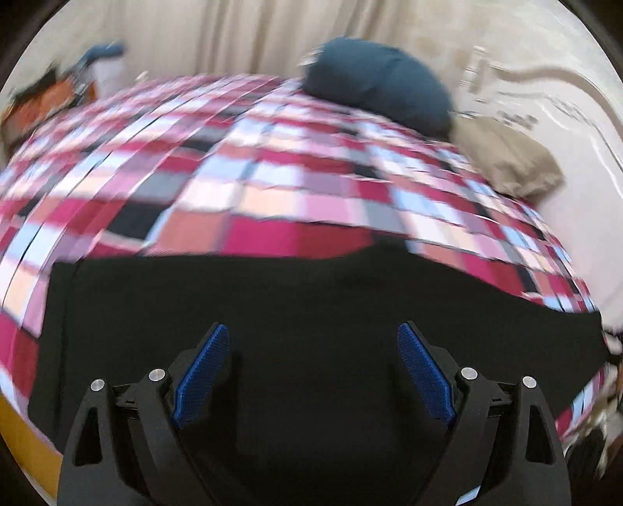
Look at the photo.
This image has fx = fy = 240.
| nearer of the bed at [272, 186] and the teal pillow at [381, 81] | The bed |
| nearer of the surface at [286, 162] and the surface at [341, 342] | The surface at [341, 342] |
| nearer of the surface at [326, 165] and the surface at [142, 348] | The surface at [142, 348] |
